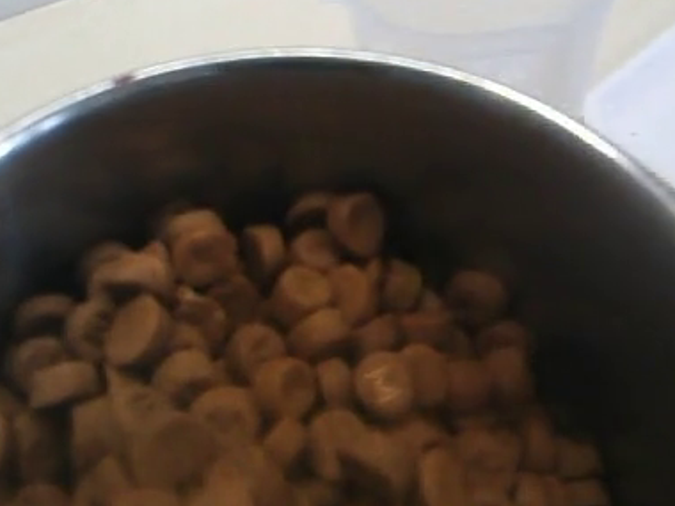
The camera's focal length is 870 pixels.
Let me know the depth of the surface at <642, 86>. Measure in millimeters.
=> 451 mm
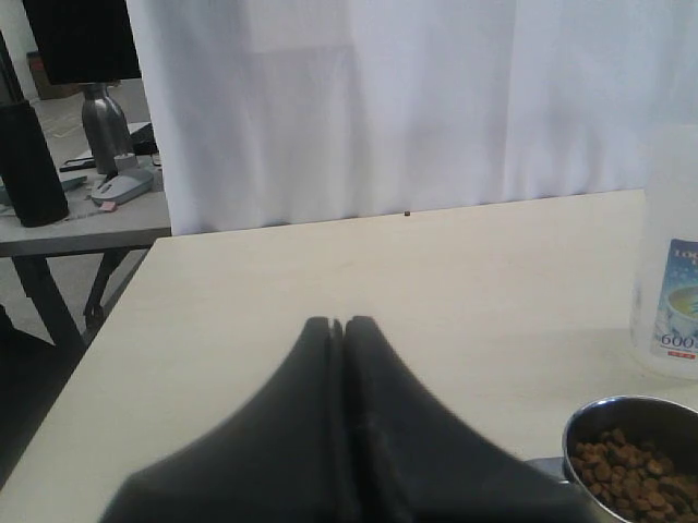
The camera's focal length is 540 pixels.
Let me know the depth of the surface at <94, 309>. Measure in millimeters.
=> 1142 mm
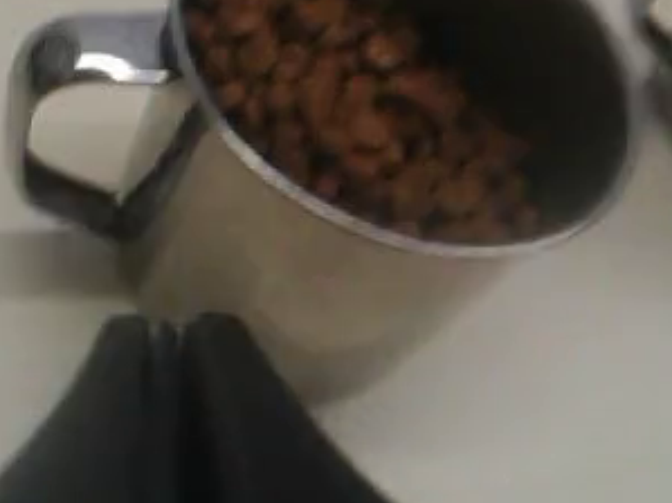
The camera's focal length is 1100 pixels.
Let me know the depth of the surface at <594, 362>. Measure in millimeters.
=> 263 mm
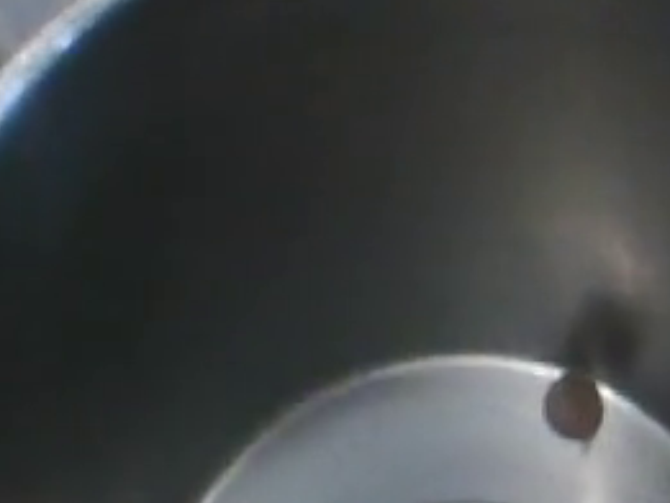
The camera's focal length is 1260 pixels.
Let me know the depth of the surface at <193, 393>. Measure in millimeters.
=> 120 mm
